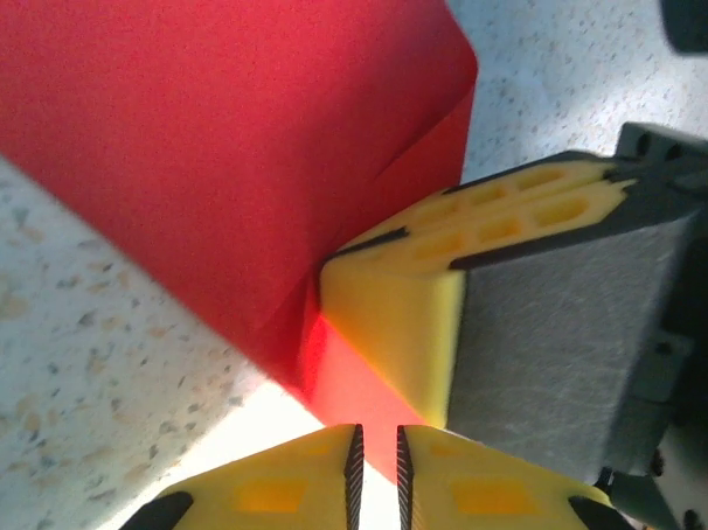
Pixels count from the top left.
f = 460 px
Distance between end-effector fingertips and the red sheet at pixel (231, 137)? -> 6.7 cm
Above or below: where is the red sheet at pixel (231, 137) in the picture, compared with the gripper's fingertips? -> above
